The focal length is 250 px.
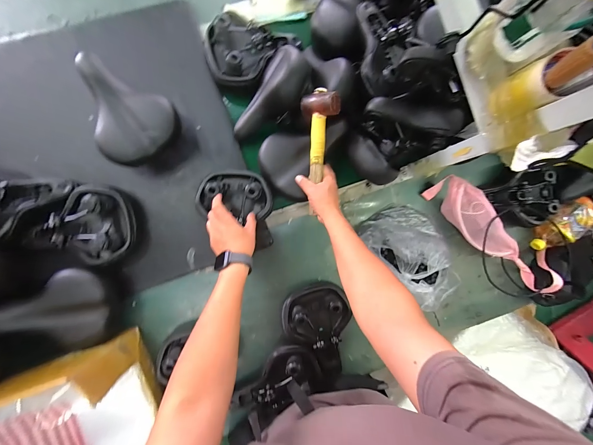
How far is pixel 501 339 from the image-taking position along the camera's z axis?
930 millimetres

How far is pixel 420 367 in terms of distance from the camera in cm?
29.5

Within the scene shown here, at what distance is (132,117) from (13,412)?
694 millimetres

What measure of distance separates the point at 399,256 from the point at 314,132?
362 millimetres

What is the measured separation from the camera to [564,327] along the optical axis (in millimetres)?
1440

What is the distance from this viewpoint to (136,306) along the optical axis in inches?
25.74

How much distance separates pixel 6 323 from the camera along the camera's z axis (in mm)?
518

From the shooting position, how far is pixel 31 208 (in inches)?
22.86

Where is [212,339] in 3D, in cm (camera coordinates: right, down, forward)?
(-13.2, 18.4, 39.8)

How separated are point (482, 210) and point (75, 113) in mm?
1106

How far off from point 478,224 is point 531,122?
0.331m

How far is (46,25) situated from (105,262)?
0.615m

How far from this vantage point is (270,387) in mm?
610

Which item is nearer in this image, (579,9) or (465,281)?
(579,9)

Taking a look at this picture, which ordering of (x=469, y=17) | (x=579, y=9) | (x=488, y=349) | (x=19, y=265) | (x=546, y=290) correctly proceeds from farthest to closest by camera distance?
(x=488, y=349)
(x=546, y=290)
(x=19, y=265)
(x=469, y=17)
(x=579, y=9)

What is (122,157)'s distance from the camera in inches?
21.72

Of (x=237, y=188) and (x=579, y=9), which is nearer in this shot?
(x=579, y=9)

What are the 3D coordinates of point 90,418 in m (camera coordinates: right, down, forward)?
(-0.465, 0.444, 0.573)

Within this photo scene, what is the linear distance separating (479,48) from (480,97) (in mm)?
79

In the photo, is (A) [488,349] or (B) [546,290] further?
(A) [488,349]

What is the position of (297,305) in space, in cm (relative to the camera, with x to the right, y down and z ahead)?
(0.3, 21.5, 66.0)

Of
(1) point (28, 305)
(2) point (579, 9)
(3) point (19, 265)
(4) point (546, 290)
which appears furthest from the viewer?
(4) point (546, 290)

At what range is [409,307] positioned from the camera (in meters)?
0.393
